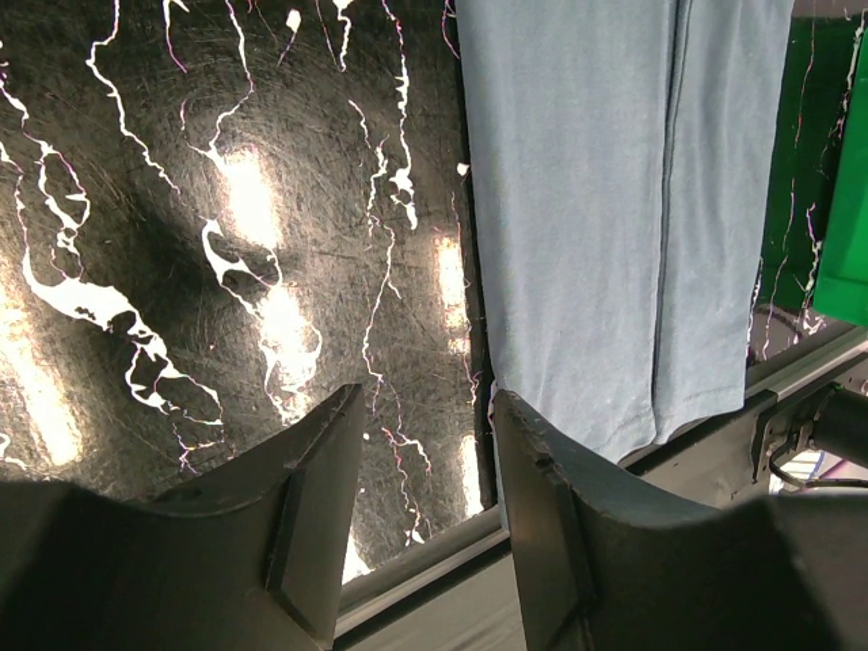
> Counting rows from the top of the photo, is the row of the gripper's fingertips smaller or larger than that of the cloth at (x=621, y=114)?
Larger.
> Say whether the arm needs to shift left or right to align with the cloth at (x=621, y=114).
Right.
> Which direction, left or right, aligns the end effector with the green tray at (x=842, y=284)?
Right.
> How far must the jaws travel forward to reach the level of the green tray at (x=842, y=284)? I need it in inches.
8.8 in.
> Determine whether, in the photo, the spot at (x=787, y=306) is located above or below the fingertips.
Above.
